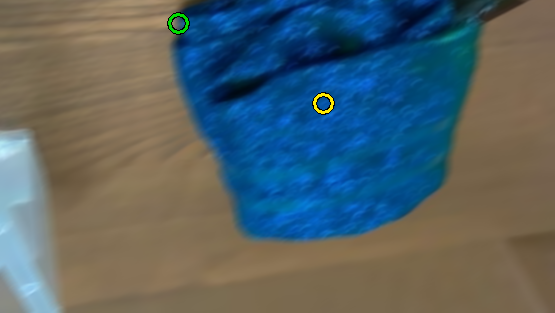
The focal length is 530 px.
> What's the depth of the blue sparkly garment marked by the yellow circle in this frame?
11.4 inches
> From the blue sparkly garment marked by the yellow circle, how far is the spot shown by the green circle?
3.6 inches
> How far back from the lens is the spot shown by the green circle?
11.2 inches
